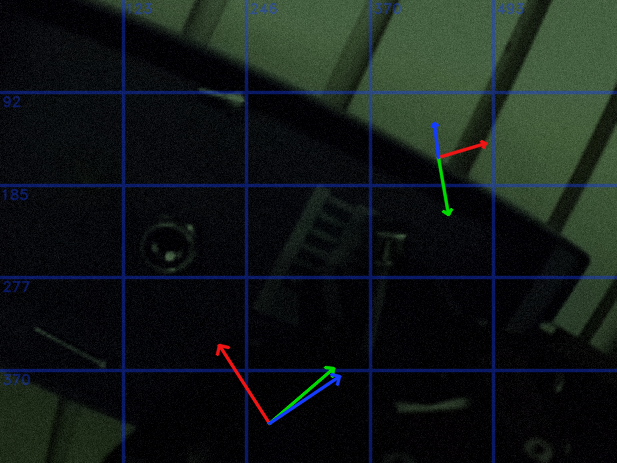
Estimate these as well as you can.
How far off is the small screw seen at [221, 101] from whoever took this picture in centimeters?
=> Roughly 16.1 cm
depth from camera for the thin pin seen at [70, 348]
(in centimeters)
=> Roughly 18.3 cm
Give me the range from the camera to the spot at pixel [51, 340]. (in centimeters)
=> Roughly 18.2 cm
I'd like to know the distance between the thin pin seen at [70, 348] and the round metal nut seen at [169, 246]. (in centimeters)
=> Roughly 6.1 cm
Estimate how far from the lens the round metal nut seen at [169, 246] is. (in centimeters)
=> Roughly 17.0 cm
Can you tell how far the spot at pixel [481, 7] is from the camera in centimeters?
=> Roughly 16.2 cm
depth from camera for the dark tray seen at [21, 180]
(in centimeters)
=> Roughly 16.3 cm
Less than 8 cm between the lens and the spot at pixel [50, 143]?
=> No
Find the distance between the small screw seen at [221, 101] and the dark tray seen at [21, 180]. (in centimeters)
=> Roughly 7.5 cm
